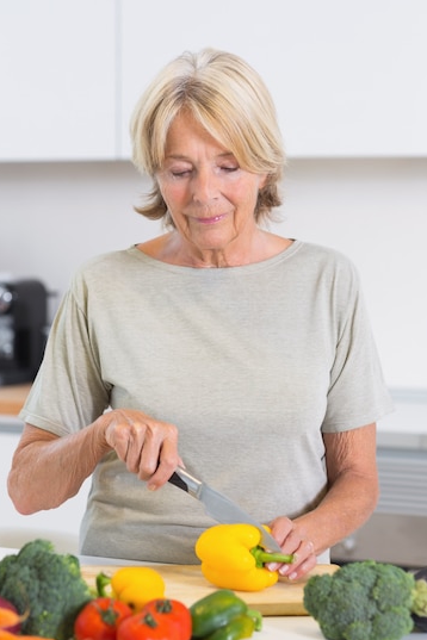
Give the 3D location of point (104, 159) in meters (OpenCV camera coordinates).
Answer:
(-0.28, -0.41, 2.94)

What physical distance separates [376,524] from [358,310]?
3.17 ft

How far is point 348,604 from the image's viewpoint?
1275mm

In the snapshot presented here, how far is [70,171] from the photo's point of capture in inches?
131

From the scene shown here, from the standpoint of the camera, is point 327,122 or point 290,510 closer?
point 290,510

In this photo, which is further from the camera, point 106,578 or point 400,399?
point 400,399

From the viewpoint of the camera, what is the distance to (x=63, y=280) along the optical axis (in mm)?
3381

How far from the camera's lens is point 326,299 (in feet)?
5.96

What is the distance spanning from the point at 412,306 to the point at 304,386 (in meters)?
1.40

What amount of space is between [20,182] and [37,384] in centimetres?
170

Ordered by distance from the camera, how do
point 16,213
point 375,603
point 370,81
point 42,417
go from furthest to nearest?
point 16,213 → point 370,81 → point 42,417 → point 375,603

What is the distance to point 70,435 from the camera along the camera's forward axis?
1649 millimetres

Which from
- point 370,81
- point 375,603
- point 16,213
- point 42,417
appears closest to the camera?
point 375,603

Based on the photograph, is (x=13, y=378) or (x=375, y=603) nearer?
(x=375, y=603)

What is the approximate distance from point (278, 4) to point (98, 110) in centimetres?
53

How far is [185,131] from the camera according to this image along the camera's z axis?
1684mm

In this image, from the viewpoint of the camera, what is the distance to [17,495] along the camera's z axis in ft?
5.70

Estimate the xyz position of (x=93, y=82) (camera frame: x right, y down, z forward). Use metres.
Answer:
(-0.30, -0.60, 2.91)

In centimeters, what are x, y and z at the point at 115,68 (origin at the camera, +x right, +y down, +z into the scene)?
(-25, -63, 289)

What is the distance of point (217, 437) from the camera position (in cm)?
175

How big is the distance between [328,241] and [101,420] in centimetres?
170

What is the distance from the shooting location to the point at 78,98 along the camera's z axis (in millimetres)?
2927

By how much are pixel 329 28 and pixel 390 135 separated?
0.29 m
